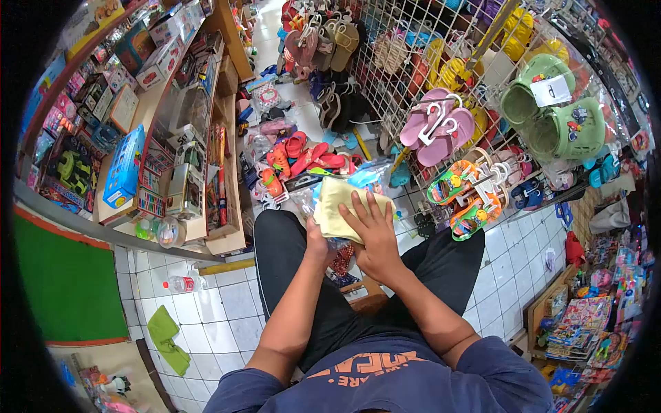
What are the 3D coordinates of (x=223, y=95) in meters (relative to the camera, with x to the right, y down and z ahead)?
(-0.705, -0.665, 1.040)

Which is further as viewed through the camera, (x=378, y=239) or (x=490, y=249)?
(x=490, y=249)

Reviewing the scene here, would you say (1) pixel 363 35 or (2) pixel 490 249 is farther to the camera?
(2) pixel 490 249

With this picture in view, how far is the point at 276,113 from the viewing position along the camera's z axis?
123.4 cm

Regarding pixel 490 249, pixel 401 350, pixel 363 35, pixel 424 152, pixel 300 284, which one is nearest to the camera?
pixel 401 350

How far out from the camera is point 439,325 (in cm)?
31.6

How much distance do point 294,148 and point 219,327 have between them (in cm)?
108.5

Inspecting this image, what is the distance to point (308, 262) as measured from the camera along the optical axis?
41.1 cm

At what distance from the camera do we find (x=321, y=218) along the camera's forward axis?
35.7 centimetres

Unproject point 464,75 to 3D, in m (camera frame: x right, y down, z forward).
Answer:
(0.301, -0.303, 0.367)

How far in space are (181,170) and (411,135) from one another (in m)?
0.69

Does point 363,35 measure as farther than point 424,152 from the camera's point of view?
Yes

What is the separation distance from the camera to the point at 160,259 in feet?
3.27

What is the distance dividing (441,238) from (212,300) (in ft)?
3.90

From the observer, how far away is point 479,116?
41.5 centimetres

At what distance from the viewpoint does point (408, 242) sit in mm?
1052

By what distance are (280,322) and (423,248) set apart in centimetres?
53.6

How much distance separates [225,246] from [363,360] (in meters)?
0.80

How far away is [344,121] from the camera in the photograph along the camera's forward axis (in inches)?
40.28

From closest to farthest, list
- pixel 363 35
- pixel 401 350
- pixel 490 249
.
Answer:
pixel 401 350, pixel 363 35, pixel 490 249

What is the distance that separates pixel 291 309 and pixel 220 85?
1286 mm

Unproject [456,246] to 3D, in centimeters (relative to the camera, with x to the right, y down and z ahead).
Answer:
(33.4, 12.3, 52.1)

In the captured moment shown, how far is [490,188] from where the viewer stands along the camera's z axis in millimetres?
365
